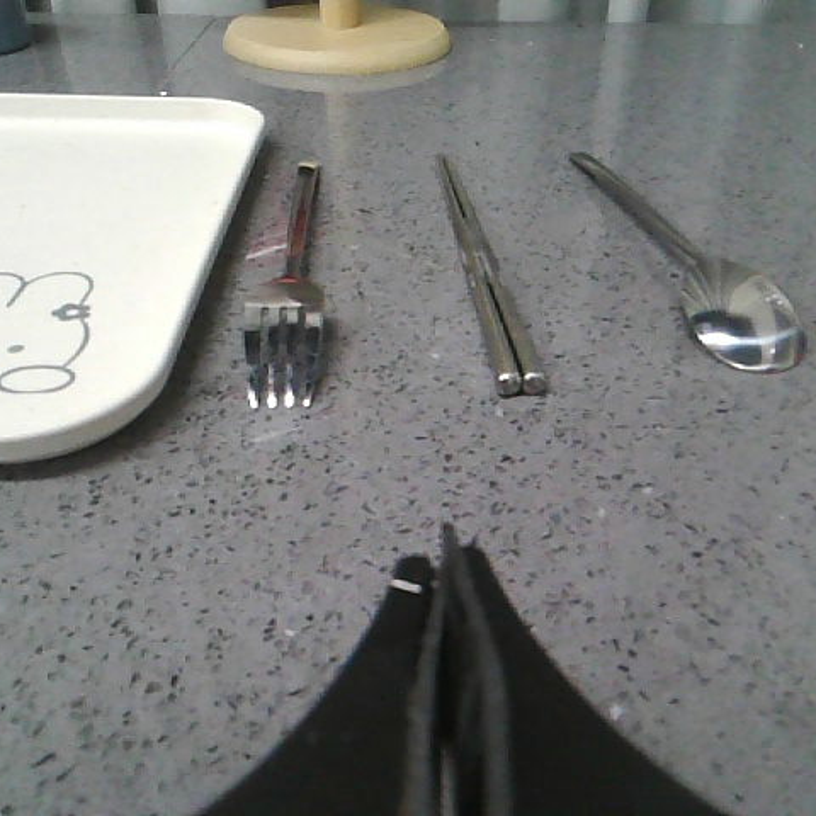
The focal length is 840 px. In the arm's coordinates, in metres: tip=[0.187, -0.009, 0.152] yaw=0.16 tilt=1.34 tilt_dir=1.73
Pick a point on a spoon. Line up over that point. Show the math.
Spoon: pixel (699, 274)
Where the gripper would land: (458, 803)
Gap right in the image: about 0.088 m
Gap up in the image: about 0.184 m
Image right, in the arm's axes = (cos(yaw), sin(yaw)) = (cos(0.16), sin(0.16)) = (0.987, 0.159)
Image up, in the arm's axes = (-sin(yaw), cos(yaw)) = (-0.159, 0.987)
Move = gap right * image right + gap up * image up = 0.088 * (0.987, 0.159) + 0.184 * (-0.159, 0.987) = (0.058, 0.196) m
Target = tip + move = (0.187, -0.009) + (0.058, 0.196) = (0.245, 0.187) m
Distance to move = sqrt(0.058^2 + 0.196^2) = 0.204 m
Already lined up (within 0.02 m)? 0.204 >= 0.02, so no
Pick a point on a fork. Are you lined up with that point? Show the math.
Fork: pixel (286, 298)
Where the gripper would land: (458, 803)
Gap right in the image: about -0.046 m
Gap up in the image: about 0.142 m
Image right, in the arm's axes = (cos(yaw), sin(yaw)) = (cos(0.16), sin(0.16)) = (0.987, 0.159)
Image up, in the arm's axes = (-sin(yaw), cos(yaw)) = (-0.159, 0.987)
Move = gap right * image right + gap up * image up = -0.046 * (0.987, 0.159) + 0.142 * (-0.159, 0.987) = (-0.068, 0.133) m
Target = tip + move = (0.187, -0.009) + (-0.068, 0.133) = (0.119, 0.124) m
Distance to move = sqrt((-0.068)^2 + 0.133^2) = 0.149 m
Lined up (within 0.02 m)? 0.149 >= 0.02, so no
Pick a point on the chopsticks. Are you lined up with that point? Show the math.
Chopsticks: pixel (487, 281)
Where the gripper would land: (458, 803)
Gap right in the image: about 0.015 m
Gap up in the image: about 0.181 m
Image right, in the arm's axes = (cos(yaw), sin(yaw)) = (cos(0.16), sin(0.16)) = (0.987, 0.159)
Image up, in the arm's axes = (-sin(yaw), cos(yaw)) = (-0.159, 0.987)
Move = gap right * image right + gap up * image up = 0.015 * (0.987, 0.159) + 0.181 * (-0.159, 0.987) = (-0.014, 0.181) m
Target = tip + move = (0.187, -0.009) + (-0.014, 0.181) = (0.173, 0.172) m
Distance to move = sqrt((-0.014)^2 + 0.181^2) = 0.182 m
Lined up (within 0.02 m)? 0.182 >= 0.02, so no
